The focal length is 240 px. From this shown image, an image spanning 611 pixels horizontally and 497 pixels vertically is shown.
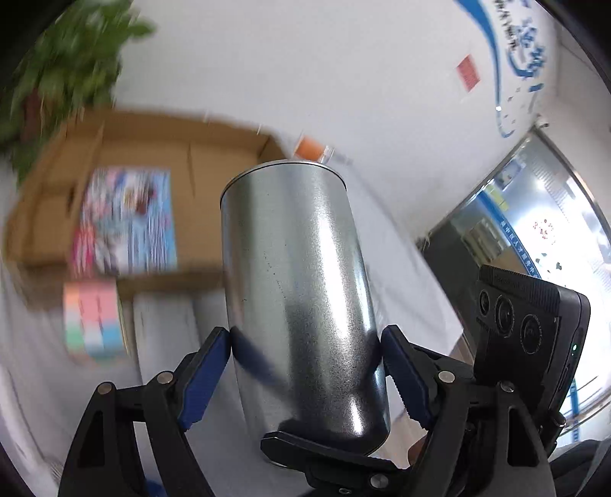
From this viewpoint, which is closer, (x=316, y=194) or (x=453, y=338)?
(x=316, y=194)

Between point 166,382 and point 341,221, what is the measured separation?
0.11m

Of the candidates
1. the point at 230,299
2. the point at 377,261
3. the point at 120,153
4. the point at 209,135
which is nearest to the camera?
the point at 230,299

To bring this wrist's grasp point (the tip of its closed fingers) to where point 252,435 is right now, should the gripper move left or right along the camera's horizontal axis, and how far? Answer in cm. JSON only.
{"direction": "left", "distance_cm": 2.5}

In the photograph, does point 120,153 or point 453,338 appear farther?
point 453,338

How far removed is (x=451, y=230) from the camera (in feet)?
7.51

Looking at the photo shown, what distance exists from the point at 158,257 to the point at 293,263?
20.7 cm

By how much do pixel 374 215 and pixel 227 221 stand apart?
2.323ft

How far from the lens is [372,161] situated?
42.61 inches

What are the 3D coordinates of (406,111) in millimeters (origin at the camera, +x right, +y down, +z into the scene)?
(460, -685, 835)

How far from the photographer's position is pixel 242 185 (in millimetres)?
116

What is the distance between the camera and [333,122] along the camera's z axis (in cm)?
78.6

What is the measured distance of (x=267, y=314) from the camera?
0.319 feet

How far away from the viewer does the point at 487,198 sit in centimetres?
187.8

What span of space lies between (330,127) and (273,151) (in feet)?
1.39

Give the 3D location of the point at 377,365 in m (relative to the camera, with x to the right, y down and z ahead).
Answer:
(0.034, 0.048, 0.098)

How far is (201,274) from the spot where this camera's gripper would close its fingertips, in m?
0.15

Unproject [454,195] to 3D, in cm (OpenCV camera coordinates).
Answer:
(144.3, -64.9, 187.9)

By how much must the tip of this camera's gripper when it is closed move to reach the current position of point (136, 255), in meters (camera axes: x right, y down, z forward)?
(-0.187, -0.042, 0.084)

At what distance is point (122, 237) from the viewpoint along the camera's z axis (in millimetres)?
215

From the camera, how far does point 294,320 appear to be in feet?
0.31

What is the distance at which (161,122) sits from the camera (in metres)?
0.35

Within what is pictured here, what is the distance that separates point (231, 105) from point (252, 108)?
7.1 cm

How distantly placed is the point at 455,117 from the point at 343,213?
4.615 feet

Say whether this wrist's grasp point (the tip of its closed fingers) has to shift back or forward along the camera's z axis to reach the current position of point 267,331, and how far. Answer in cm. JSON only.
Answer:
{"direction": "back", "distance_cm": 3.5}

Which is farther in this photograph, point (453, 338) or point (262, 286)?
point (453, 338)

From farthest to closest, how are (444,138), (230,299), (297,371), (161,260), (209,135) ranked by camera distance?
(444,138) → (209,135) → (161,260) → (230,299) → (297,371)
